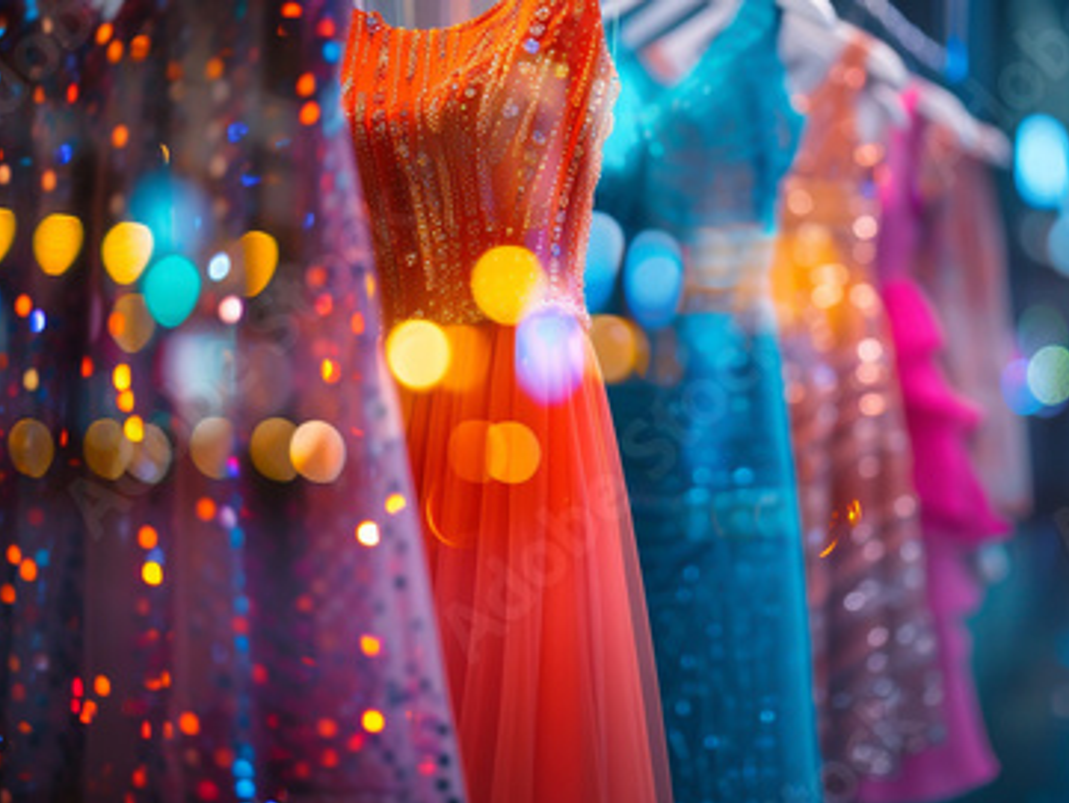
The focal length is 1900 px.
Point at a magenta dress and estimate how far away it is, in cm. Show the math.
Location: (937, 490)
Edge pixels: (907, 99), (960, 792)
Span in the image = sqrt((960 - 907)^2 + (792 - 99)^2) = 695 px
True span: about 125.0 cm
Distance from the camera = focal length * true span / span in the image = 1900 * 125.0 / 695 = 341.7 cm
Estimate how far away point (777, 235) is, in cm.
349.4
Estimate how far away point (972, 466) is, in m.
3.378
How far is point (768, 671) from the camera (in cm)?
349.7
